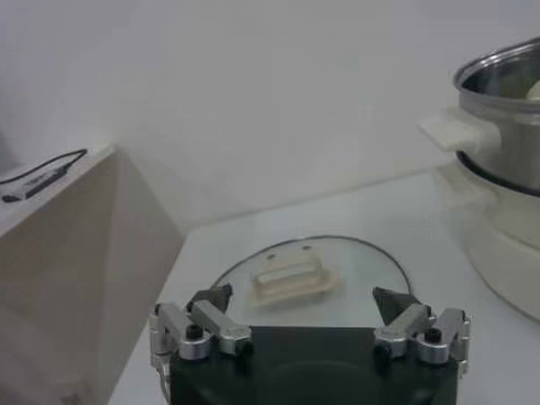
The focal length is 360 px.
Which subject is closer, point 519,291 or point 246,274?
point 519,291

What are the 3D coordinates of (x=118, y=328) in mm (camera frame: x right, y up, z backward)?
(-366, -305, -891)

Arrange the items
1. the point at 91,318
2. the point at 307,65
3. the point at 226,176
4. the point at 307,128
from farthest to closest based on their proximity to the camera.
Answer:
the point at 91,318, the point at 226,176, the point at 307,128, the point at 307,65

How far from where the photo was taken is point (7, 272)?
2.741ft

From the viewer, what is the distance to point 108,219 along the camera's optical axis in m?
0.755

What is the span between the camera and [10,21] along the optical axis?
1.972ft

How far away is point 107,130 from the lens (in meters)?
0.669

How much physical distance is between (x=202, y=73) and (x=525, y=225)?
0.512m

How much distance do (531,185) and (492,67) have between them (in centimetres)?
17.8

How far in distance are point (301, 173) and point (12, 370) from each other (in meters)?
0.951

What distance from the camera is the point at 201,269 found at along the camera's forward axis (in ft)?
1.941

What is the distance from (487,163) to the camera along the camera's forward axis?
307mm

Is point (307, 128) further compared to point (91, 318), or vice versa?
point (91, 318)

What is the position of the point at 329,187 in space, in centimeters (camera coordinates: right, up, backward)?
(11.3, 2.8, -68.2)

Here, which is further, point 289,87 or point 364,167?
point 364,167

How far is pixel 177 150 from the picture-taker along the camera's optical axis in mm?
675

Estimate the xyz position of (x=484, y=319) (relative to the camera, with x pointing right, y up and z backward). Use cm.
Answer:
(21.9, -11.9, -35.4)

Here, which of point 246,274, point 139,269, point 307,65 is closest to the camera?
point 246,274

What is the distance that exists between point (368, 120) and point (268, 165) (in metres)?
0.196

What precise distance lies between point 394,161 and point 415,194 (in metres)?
0.084

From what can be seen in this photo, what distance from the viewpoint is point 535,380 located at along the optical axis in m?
0.291

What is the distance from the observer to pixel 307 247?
20.62 inches

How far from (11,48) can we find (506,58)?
73.7cm
